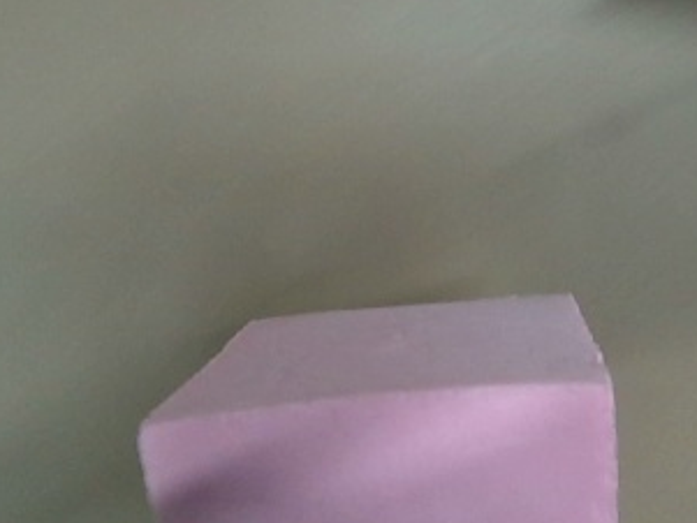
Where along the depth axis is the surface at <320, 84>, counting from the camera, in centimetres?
24.0 centimetres.

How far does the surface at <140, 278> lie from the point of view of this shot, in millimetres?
253 millimetres.

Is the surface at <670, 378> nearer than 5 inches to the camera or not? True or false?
False.

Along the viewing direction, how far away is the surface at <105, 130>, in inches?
9.7 inches.

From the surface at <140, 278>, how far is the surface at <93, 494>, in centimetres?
6.5 centimetres.

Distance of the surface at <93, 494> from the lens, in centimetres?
26.6 centimetres.

